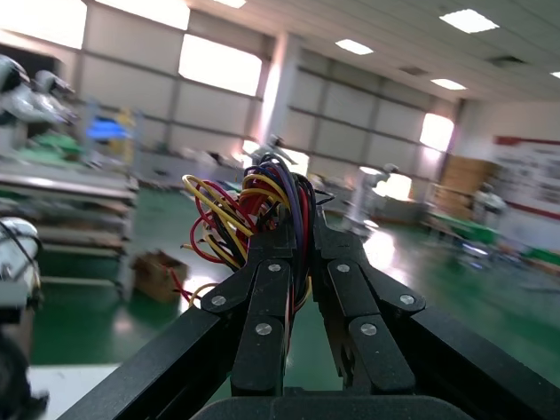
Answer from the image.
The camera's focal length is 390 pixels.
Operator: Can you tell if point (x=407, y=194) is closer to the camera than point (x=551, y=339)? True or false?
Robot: false
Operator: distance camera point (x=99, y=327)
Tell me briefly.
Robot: That's 2.73m.
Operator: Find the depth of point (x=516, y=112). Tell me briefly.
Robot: 9.31m from the camera.
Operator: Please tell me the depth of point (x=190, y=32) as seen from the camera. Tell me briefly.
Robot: Its depth is about 7.95m.
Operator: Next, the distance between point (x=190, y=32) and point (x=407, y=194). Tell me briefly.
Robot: About 6.66m.
